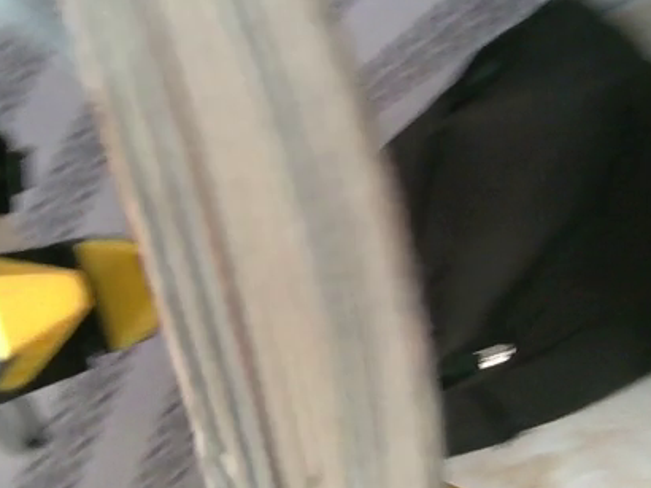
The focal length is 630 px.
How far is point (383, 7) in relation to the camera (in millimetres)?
705

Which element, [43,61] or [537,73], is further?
[43,61]

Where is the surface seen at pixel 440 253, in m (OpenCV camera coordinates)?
(0.081, 0.007, 0.436)

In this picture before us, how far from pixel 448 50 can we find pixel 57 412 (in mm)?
648

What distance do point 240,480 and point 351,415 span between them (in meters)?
0.012

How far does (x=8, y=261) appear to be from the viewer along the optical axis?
0.284 metres

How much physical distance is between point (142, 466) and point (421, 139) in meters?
0.566

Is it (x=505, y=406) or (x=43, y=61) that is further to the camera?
(x=43, y=61)

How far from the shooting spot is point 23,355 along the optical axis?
246mm

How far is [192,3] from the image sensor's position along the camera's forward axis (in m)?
0.052

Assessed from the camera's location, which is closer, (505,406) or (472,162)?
(505,406)

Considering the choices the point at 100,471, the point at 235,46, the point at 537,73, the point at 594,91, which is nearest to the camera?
the point at 235,46

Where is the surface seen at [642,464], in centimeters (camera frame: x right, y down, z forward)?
(18.4, 12.9, 34.8)

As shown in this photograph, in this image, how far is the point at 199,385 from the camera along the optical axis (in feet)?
0.183

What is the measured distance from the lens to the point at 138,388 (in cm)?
84.3

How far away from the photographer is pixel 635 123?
348mm

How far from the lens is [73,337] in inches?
12.22

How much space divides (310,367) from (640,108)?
0.357 m

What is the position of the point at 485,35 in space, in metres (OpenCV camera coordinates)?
(0.177, -0.231, 0.694)

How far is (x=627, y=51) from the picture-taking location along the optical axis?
373 mm

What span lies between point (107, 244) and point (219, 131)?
0.276 metres

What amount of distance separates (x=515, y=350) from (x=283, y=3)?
13.27 inches

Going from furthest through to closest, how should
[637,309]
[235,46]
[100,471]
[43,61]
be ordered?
[43,61] → [100,471] → [637,309] → [235,46]
